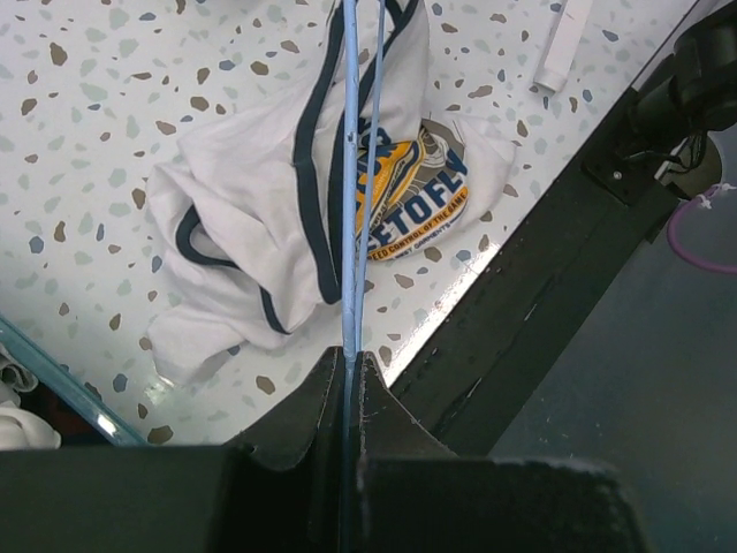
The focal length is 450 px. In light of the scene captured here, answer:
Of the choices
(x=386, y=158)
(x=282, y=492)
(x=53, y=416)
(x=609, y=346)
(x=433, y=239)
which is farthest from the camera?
(x=609, y=346)

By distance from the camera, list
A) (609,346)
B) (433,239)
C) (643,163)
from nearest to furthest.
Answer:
(433,239), (609,346), (643,163)

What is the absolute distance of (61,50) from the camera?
0.429m

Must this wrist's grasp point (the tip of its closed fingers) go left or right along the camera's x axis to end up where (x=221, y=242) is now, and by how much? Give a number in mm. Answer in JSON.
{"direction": "left", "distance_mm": 109}

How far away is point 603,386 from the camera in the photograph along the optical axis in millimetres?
453

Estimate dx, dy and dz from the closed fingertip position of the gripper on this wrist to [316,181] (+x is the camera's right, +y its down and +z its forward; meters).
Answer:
(-0.038, -0.101, 0.201)

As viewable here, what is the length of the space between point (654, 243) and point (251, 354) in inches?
17.31

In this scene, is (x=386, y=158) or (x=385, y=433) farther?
(x=386, y=158)

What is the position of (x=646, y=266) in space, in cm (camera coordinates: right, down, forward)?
(29.3, -1.5, 48.1)

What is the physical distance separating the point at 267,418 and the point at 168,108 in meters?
0.440

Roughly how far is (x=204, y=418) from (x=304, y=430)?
14.21 inches

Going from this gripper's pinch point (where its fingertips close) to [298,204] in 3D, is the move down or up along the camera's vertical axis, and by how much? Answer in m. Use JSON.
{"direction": "up", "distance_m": 0.081}

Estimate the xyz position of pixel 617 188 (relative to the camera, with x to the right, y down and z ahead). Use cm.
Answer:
(26.4, -10.0, 48.6)

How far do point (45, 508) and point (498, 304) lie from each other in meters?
0.445

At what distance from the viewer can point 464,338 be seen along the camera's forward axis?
441 mm

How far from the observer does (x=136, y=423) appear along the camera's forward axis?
388 mm

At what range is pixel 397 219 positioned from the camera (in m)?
0.428

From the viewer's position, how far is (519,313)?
452 mm

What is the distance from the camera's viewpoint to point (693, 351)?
1.557 ft

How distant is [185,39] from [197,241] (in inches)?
8.77

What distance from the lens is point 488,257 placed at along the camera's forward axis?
46.1 cm

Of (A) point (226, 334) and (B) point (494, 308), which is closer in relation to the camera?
(A) point (226, 334)

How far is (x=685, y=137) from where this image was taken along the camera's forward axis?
0.460m

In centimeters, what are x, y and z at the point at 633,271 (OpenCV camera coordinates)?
(27.7, -1.0, 47.8)

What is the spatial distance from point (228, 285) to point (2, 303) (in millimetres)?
200

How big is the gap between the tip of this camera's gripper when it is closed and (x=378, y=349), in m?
0.285

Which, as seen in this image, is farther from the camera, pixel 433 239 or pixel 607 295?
pixel 607 295
